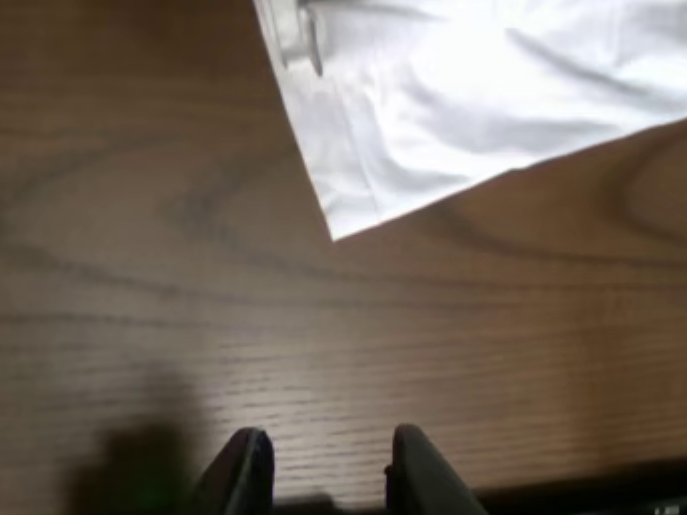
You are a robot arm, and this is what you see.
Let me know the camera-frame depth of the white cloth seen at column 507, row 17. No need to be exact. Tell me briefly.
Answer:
Depth: 28 cm.
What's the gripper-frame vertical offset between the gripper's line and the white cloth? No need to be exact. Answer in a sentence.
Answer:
The white cloth is 3 cm up.
